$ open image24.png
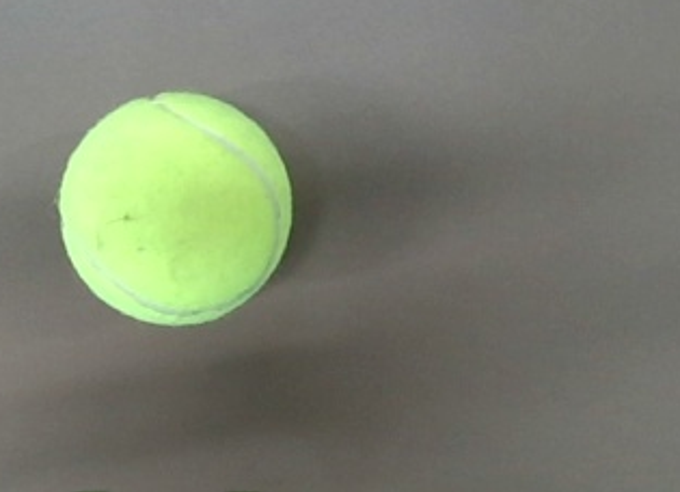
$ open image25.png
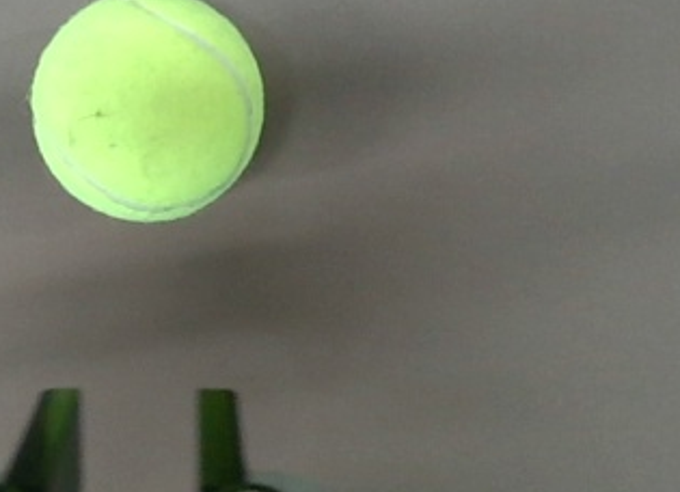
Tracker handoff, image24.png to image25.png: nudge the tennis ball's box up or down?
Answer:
up
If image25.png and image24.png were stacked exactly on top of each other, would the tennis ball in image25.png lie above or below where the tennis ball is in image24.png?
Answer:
above
